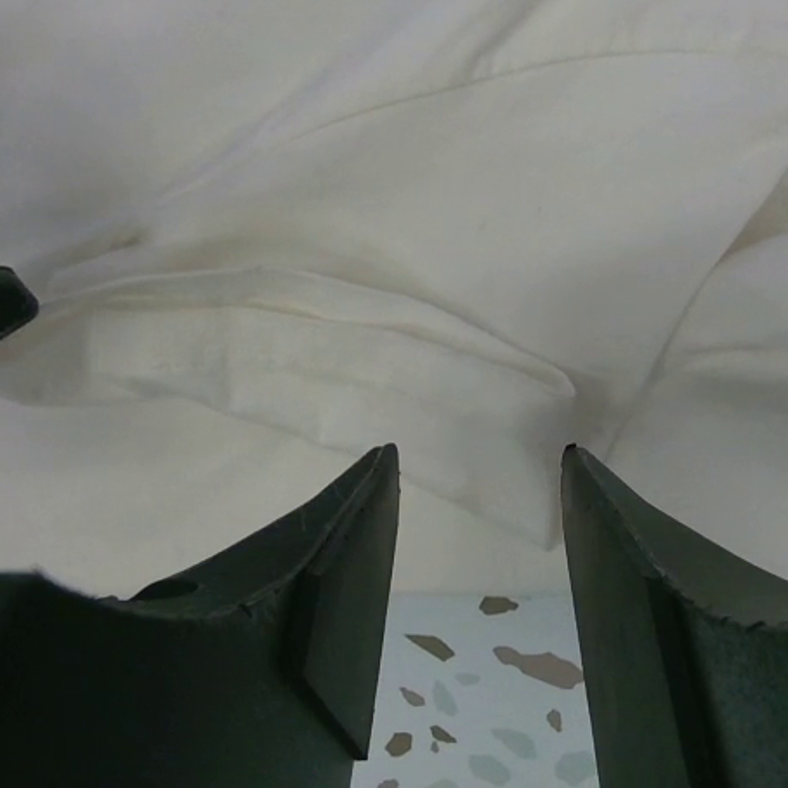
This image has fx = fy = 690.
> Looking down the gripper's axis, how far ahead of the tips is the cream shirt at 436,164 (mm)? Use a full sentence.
Along where the gripper points, the separation between its tips and the cream shirt at 436,164 is 95 mm.
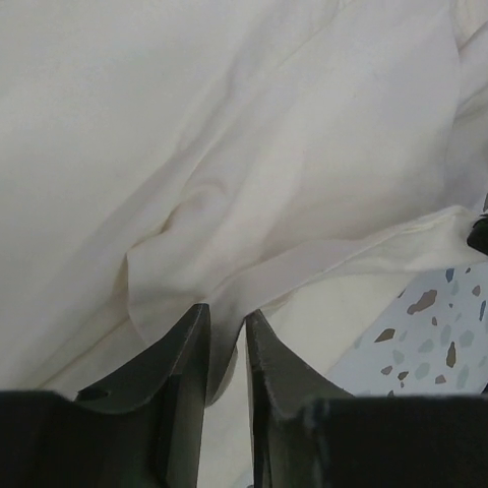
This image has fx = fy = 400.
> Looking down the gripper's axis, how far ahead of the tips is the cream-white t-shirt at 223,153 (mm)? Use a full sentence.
Along where the gripper points, the separation between its tips and the cream-white t-shirt at 223,153 is 64 mm.
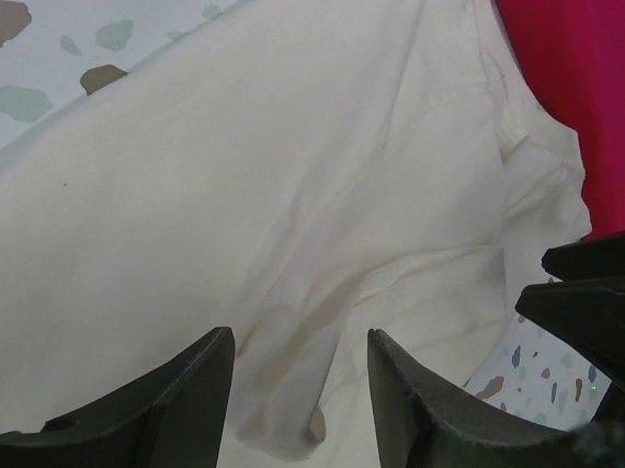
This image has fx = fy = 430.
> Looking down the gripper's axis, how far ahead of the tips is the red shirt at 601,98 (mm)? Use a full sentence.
Along where the gripper points, the separation between its tips and the red shirt at 601,98 is 185 mm.
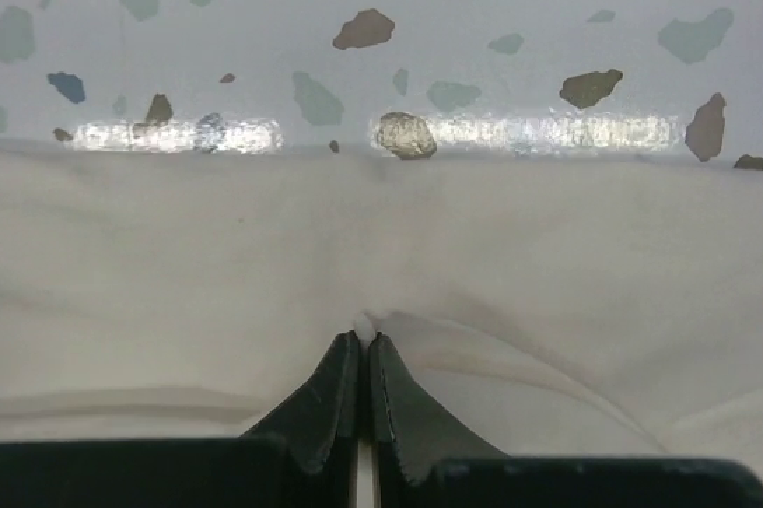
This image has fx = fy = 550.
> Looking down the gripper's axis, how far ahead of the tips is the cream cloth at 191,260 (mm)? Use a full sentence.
Along where the gripper points, the separation between its tips and the cream cloth at 191,260 is 47 mm.
